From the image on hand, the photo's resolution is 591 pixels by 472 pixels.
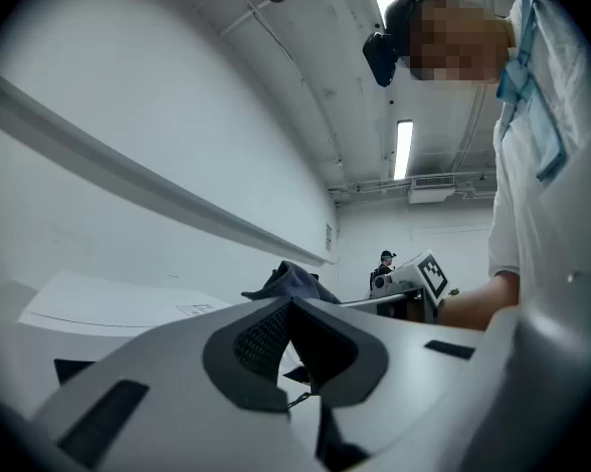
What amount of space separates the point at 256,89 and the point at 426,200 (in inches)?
149.23

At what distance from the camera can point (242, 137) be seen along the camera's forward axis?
1.080 meters

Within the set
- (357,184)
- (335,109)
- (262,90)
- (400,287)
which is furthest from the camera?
(357,184)

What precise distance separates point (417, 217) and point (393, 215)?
57.7cm

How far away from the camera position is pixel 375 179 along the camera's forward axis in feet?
9.255

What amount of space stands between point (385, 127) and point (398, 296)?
249.9 centimetres

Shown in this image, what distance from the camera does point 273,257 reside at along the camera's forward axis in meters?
1.648

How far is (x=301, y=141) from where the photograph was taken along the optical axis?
2.068 meters

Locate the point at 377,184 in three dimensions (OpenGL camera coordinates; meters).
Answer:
(1.764, 1.090, -2.926)

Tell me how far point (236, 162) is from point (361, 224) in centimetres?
314.8

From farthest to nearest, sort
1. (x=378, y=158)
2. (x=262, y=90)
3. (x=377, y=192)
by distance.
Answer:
(x=377, y=192)
(x=378, y=158)
(x=262, y=90)

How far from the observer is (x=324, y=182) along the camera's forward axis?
9.651 feet

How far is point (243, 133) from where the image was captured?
42.73 inches

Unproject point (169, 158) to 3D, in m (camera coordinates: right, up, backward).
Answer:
(-0.677, 0.411, -0.604)

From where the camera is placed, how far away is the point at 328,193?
124.12 inches

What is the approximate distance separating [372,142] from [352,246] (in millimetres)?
2215

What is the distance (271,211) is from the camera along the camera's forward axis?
143.1 cm

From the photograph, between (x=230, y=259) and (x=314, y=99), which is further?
(x=314, y=99)

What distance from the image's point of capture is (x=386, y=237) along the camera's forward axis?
3142 millimetres

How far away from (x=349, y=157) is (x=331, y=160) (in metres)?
0.348

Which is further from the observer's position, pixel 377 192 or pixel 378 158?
pixel 377 192

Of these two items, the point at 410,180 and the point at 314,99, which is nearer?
the point at 314,99

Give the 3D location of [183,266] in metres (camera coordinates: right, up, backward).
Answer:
(-0.697, -0.201, -0.810)
